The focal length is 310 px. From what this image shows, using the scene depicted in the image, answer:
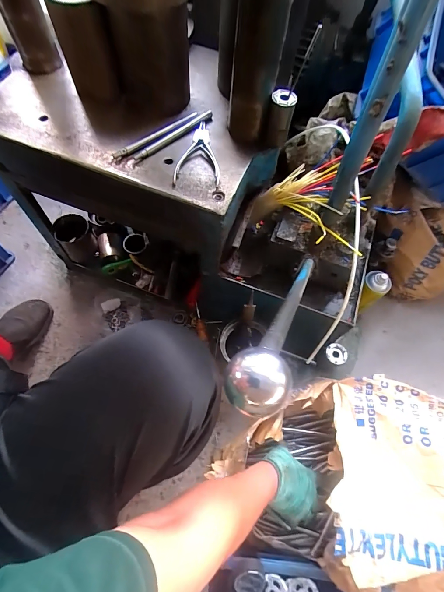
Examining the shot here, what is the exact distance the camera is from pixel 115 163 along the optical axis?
49.1 cm

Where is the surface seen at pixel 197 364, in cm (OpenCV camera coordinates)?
(-2.7, 7.6, 34.0)

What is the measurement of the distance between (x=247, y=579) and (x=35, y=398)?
0.454 meters

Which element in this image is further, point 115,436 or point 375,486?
point 375,486

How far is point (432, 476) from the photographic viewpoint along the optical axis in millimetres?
498

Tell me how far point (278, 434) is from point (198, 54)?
2.621 feet

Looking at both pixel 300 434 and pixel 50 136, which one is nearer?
pixel 50 136

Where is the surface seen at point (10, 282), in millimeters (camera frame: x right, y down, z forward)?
(-574, -36, 851)

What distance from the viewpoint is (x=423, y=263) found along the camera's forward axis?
0.805 m

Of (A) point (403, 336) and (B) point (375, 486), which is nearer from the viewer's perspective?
(B) point (375, 486)

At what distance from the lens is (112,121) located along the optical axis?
1.794ft

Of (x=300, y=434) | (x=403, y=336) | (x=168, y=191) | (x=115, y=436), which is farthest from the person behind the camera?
(x=403, y=336)

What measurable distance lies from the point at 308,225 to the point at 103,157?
14.24 inches

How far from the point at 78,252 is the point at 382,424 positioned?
2.635 feet

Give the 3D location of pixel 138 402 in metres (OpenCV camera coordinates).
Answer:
(-0.083, 0.106, 0.307)

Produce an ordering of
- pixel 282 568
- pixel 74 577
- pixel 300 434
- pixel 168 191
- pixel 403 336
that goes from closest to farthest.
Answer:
pixel 74 577 < pixel 168 191 < pixel 282 568 < pixel 300 434 < pixel 403 336

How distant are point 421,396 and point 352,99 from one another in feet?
1.988

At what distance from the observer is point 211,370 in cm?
35.0

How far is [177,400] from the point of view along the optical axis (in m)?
0.316

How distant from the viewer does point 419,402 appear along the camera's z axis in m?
0.578

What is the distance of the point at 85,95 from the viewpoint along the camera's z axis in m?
0.545

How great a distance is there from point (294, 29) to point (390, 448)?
72.3 cm

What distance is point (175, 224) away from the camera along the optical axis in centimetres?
52.2
